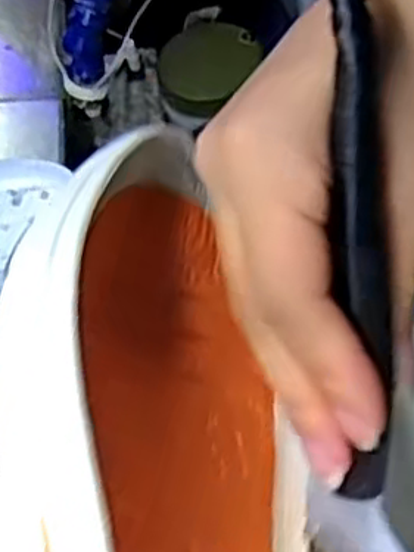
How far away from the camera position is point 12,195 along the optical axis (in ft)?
1.597

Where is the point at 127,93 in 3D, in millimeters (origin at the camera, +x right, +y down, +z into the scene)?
(-54, -125, 609)

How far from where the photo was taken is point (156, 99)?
60.3cm

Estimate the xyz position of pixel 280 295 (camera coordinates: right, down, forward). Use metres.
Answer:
(0.016, 0.004, 0.200)

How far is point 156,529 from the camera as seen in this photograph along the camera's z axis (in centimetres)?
22.8

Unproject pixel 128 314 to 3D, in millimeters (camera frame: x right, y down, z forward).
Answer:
(-24, 12, 276)

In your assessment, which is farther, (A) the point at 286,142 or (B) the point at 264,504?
(B) the point at 264,504

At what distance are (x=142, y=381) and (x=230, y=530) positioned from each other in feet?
0.155

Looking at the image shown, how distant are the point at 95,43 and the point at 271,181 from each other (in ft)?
1.129

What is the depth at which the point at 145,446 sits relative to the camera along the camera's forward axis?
24.2cm

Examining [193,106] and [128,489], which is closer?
[128,489]

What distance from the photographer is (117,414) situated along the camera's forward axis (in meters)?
0.239

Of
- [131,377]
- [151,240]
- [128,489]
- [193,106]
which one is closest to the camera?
[128,489]

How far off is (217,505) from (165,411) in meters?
0.030

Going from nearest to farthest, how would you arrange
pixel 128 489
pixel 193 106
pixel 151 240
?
pixel 128 489 < pixel 151 240 < pixel 193 106

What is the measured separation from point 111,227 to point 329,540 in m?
0.111

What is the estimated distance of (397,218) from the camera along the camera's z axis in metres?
0.214

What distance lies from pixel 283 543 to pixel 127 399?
0.193 ft

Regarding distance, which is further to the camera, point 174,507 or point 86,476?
point 174,507

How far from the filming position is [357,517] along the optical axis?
23.8 cm

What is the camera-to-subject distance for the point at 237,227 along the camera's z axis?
202 mm

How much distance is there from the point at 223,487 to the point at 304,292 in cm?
8.9

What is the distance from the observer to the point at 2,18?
564mm
